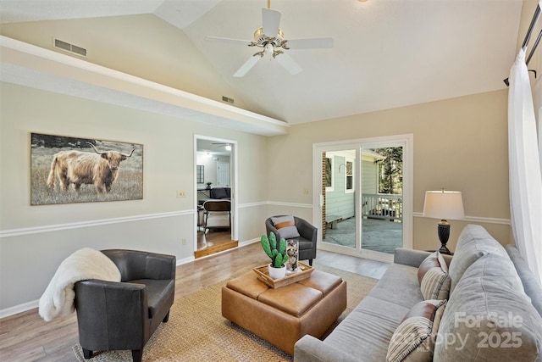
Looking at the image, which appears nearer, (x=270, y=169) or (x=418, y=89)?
(x=418, y=89)

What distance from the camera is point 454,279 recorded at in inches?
67.6

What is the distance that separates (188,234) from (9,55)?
315cm

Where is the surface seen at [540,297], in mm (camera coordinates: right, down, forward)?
(1457, 631, 1293)

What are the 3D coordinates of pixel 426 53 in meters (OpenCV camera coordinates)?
(2.05, -1.68, 3.16)

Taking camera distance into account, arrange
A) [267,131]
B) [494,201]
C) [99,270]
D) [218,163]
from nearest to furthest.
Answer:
[99,270]
[494,201]
[267,131]
[218,163]

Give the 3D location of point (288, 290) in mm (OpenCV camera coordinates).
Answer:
(162, 1021, 2236)

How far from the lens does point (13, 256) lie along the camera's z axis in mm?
2668

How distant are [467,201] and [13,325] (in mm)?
5767

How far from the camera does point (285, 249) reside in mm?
2523

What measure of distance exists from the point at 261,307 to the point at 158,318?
35.6 inches

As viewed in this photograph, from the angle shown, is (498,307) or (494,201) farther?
(494,201)

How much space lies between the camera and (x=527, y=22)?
2.30 m

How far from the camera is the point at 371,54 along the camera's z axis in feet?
11.0

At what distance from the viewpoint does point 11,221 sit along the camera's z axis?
2.65 meters

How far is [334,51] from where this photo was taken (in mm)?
3422

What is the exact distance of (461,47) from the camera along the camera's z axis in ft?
9.82

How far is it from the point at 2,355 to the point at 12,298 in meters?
0.88

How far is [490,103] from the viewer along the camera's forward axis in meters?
3.33

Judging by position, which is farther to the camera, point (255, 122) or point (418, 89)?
point (255, 122)

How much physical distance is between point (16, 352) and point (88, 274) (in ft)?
3.65

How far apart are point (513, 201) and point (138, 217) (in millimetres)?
4595

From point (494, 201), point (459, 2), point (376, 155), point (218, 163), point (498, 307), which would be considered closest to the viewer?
point (498, 307)
